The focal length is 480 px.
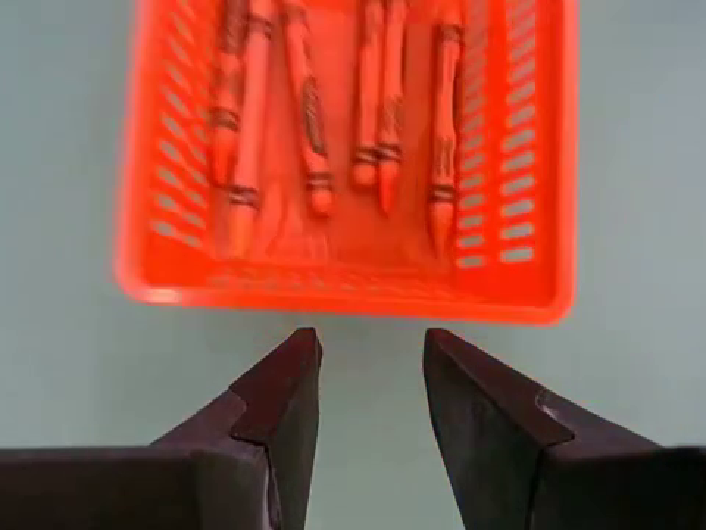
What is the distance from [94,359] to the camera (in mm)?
159

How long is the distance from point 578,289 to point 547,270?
7.0cm

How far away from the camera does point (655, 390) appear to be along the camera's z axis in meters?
0.194

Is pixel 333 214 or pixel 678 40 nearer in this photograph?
pixel 333 214

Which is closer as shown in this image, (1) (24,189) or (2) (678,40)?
(1) (24,189)

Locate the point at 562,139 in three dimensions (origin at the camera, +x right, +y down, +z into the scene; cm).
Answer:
(5.9, -3.6, 13.9)

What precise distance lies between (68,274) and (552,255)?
15.6cm

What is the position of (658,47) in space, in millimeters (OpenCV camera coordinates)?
(131, -93, 211)

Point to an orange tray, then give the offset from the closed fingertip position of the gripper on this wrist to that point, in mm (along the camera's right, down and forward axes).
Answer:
(346, 164), offset (-7, -58, 69)

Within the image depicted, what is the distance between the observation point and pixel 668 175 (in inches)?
8.08

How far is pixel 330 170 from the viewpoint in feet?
0.575

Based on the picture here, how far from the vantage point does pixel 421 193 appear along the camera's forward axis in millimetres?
182

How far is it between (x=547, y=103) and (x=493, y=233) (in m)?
0.043

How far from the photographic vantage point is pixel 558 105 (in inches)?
5.58

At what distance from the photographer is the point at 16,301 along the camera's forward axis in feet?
0.512

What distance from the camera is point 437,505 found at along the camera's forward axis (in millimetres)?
174

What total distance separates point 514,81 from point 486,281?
0.068m

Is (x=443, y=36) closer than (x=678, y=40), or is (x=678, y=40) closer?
(x=443, y=36)
